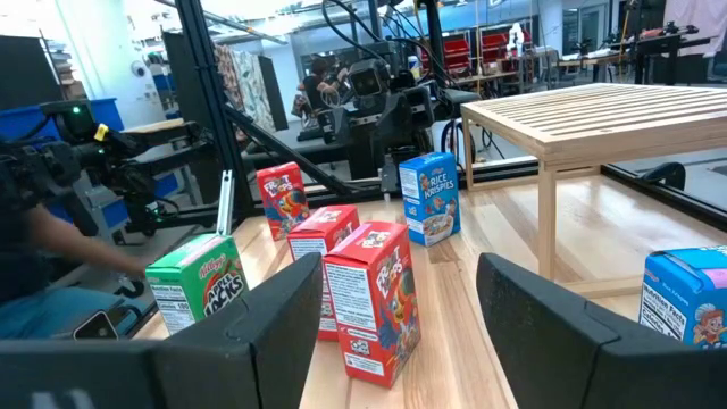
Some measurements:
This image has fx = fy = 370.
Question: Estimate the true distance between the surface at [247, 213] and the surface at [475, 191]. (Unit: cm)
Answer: 49.9

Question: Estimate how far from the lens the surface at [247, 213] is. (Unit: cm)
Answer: 82.9

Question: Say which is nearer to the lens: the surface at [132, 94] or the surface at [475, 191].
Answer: surface at [475, 191]

